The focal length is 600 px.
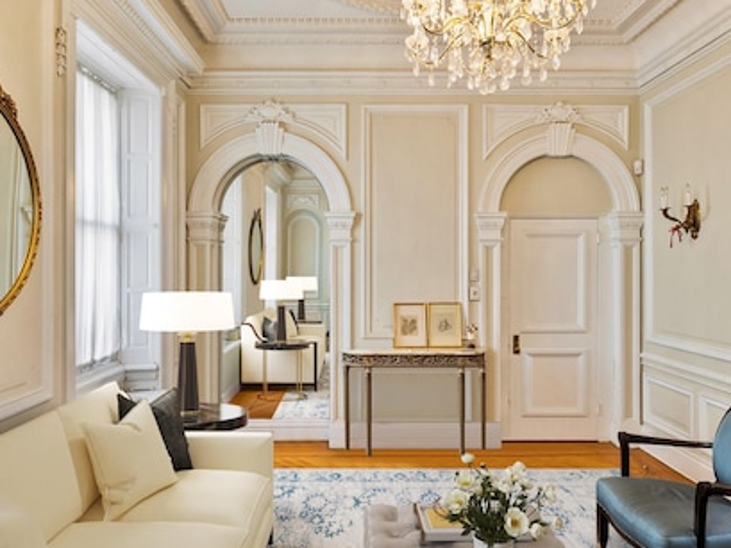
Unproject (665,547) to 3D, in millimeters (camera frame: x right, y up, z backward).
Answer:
(1184, -1076, -2402)

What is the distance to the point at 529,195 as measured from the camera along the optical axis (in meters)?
5.07

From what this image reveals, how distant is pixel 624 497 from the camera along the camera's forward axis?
2.75 meters

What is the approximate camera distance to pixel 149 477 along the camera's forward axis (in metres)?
2.47

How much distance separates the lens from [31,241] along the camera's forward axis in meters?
2.46

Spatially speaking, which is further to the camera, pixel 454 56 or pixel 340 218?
pixel 340 218

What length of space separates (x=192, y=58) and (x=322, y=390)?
162 inches

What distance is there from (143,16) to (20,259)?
1872 millimetres

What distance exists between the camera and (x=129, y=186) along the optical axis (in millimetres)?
4361

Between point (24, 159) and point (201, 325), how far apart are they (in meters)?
1.23

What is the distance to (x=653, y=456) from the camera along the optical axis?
464 cm

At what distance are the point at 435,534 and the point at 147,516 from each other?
43.5 inches

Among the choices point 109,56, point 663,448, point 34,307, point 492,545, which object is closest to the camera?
point 492,545

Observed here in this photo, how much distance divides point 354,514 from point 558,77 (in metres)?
3.67

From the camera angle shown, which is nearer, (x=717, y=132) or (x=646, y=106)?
(x=717, y=132)

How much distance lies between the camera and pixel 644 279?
486 cm

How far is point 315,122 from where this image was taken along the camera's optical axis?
16.2ft

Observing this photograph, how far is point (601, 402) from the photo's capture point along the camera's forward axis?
200 inches

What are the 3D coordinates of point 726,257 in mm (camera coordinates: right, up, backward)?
(2273, 104, -3791)

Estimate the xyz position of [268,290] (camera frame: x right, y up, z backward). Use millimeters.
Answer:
(-1151, -187, -7219)

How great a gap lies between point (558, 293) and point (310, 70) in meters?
2.77

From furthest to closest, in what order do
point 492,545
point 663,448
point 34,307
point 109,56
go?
1. point 663,448
2. point 109,56
3. point 34,307
4. point 492,545

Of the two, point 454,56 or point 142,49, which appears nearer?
point 454,56
